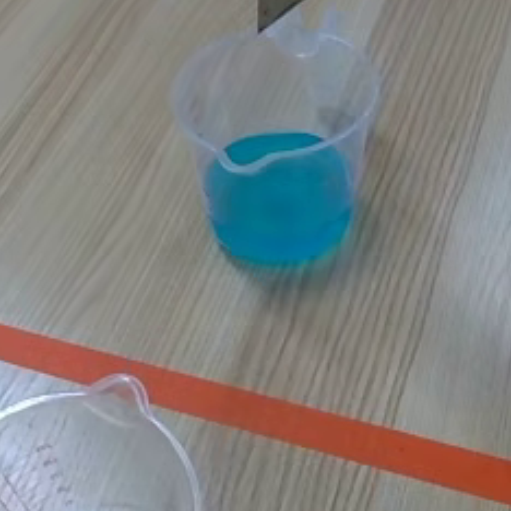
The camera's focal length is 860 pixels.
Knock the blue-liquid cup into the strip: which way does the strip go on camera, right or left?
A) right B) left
A) right
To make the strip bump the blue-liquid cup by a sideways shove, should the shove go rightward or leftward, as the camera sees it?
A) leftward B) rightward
A) leftward
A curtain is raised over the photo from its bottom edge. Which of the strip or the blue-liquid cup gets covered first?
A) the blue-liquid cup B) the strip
B) the strip
